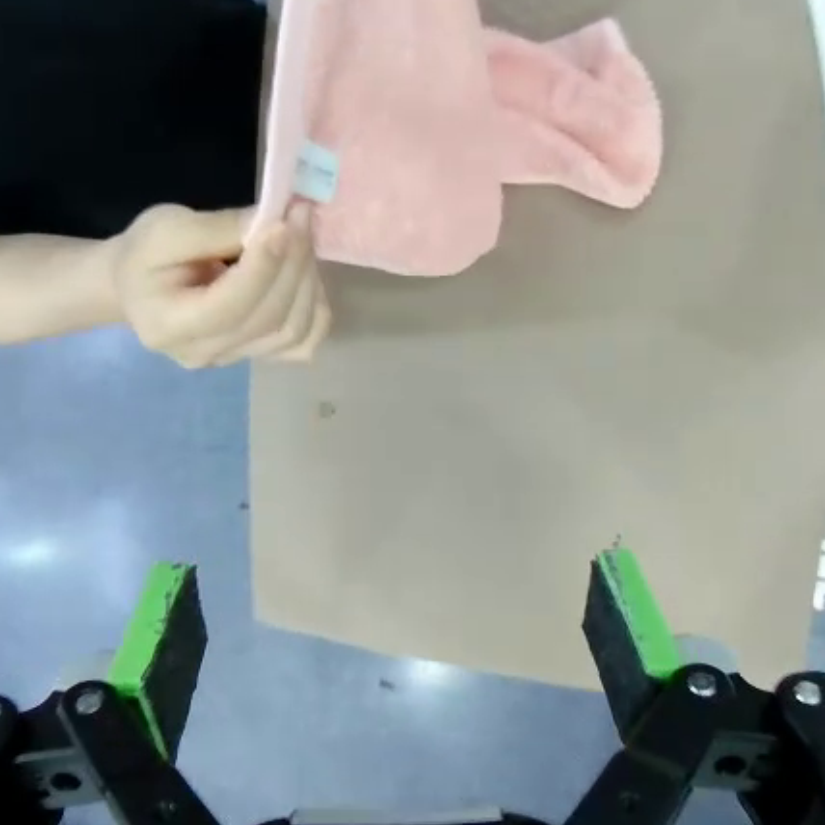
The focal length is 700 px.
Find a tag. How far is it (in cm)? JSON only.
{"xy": [317, 174], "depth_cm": 34.2}
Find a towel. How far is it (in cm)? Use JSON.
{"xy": [411, 189], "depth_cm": 42.8}
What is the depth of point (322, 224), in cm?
36.1
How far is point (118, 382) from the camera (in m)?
2.094
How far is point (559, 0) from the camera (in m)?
0.614
